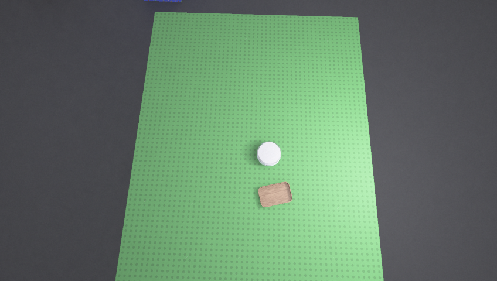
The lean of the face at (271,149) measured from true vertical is 90 deg.
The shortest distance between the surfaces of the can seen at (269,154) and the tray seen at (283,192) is 2.5 inches.
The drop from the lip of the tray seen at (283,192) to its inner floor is 0.3 inches.
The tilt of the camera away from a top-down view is 16 deg.
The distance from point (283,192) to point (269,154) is 5.5 inches.
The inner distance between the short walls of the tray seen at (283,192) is 4.2 inches.
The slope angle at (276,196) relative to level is 0 deg.
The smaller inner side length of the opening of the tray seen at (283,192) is 2.6 inches.
